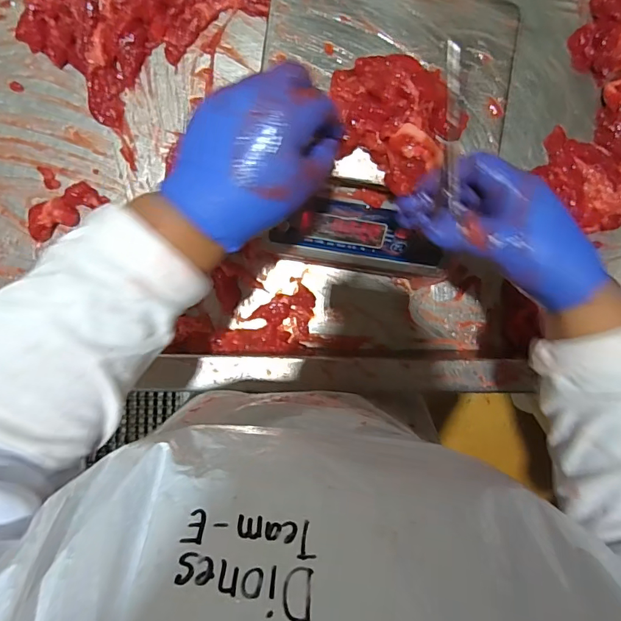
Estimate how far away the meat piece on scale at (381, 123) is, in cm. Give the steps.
Edge pixels: (395, 54), (395, 196)
Physical span ≈ 12.2 cm
Span in pixels = 196 - 54 = 142 px
Focal length ≈ 450 px
Depth = focal length · physical span / span in pixels = 450 · 12.2 / 142 = 38.7 cm
